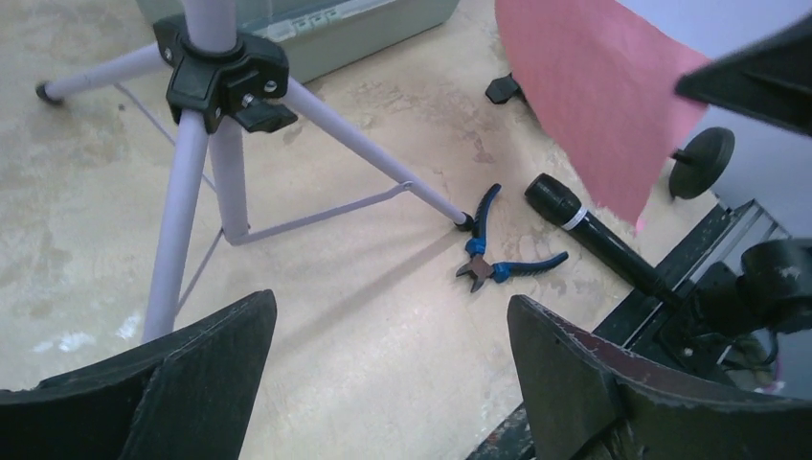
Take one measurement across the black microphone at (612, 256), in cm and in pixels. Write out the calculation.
True span ≈ 21.6 cm
Edge pixels: (533, 182), (660, 300)
Span in pixels = √((660 - 533)² + (300 - 182)²) = 173 px
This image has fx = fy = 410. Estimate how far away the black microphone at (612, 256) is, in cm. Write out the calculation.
Depth = focal length × true span / span in pixels = 410 × 21.6 / 173 = 51.2 cm
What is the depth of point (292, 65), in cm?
44.6
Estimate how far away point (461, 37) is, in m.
0.657
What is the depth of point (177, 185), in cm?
19.0
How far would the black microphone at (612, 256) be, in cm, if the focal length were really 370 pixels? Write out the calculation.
Depth = focal length × true span / span in pixels = 370 × 21.6 / 173 = 46.2 cm
